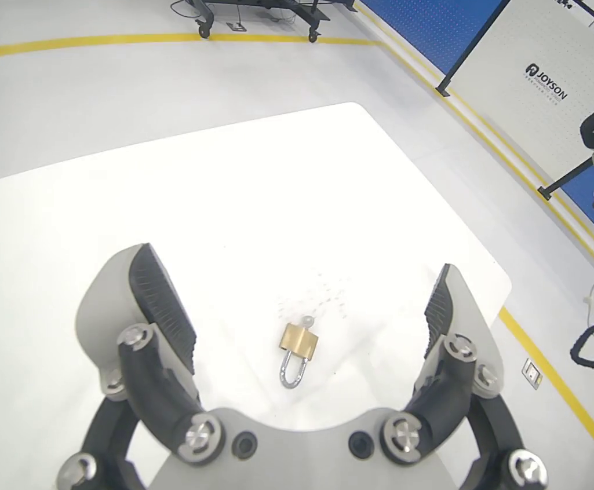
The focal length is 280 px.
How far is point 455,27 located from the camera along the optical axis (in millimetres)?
2345

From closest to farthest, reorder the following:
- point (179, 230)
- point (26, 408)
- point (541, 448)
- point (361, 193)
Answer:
point (26, 408) < point (179, 230) < point (361, 193) < point (541, 448)

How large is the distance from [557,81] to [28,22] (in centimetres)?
363.5

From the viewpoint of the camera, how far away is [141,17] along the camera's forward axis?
1859mm

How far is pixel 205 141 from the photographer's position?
48.1cm

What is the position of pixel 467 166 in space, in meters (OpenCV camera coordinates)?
(1.377, -0.635, 2.153)

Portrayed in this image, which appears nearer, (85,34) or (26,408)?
(26,408)

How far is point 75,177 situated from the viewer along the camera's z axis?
37.9cm

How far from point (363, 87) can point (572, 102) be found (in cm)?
165.7

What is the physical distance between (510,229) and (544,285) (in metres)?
0.44

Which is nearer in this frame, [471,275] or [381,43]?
[471,275]

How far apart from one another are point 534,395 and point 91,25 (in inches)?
128.74

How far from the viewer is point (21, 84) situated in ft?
4.25

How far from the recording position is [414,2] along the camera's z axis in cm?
250.5

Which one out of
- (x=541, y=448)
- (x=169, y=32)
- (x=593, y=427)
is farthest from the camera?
(x=169, y=32)

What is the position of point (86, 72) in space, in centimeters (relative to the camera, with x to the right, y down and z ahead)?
(-111.5, -91.1, 146.1)

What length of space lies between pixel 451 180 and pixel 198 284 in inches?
83.18

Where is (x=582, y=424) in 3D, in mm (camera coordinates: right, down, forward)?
(1539, 969, 1264)

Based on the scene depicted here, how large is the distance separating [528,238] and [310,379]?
2342 millimetres

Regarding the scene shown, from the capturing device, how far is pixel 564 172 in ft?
7.20

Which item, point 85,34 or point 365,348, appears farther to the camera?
point 85,34

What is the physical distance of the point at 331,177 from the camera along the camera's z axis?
53.9cm

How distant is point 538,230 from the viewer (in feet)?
6.70
